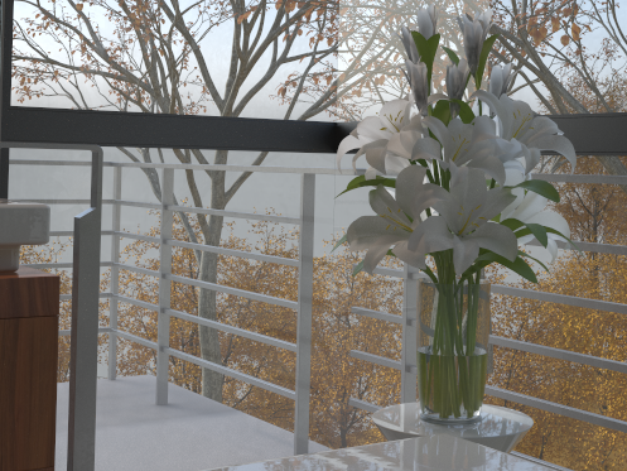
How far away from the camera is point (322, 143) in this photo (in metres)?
3.30

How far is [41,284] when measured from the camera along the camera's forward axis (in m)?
2.41

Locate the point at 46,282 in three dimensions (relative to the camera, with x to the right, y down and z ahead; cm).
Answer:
(-56, 9, 241)

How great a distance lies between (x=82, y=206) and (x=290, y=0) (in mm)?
9823

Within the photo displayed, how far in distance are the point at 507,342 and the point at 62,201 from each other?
3.68m

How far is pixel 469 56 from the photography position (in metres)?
2.01

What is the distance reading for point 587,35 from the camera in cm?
451

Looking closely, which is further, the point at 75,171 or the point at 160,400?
the point at 160,400

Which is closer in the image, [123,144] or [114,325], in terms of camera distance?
[123,144]

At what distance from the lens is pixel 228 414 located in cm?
847

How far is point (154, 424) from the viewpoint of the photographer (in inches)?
330

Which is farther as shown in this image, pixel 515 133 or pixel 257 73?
pixel 257 73

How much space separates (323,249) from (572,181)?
163cm

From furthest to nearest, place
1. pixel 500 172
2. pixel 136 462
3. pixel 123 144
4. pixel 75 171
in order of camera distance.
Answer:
pixel 136 462
pixel 75 171
pixel 123 144
pixel 500 172

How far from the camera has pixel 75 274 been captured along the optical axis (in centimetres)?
266

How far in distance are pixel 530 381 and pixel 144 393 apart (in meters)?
52.3

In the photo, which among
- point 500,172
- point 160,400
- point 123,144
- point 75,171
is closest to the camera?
point 500,172

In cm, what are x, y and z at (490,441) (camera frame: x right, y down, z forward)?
(32, 37, 201)

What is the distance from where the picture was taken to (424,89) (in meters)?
2.02

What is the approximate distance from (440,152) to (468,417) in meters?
0.50

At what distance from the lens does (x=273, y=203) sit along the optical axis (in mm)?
5881

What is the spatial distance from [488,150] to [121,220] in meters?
3.62

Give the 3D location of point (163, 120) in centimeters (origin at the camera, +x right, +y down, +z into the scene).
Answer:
(-40, -31, 304)
